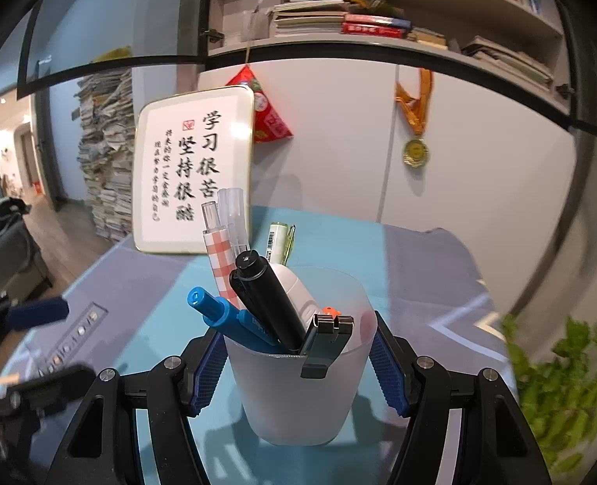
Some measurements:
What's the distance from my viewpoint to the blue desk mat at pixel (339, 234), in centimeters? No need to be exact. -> approximately 37 centimeters
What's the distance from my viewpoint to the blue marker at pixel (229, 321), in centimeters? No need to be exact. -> approximately 7 centimeters
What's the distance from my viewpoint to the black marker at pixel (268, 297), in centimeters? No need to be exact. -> approximately 7 centimeters
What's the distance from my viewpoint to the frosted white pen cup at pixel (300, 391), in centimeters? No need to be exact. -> approximately 9 centimeters
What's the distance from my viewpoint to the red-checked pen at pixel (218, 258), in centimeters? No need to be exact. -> approximately 10 centimeters
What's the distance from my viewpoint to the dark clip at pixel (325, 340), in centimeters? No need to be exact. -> approximately 7 centimeters
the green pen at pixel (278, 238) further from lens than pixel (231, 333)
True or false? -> true
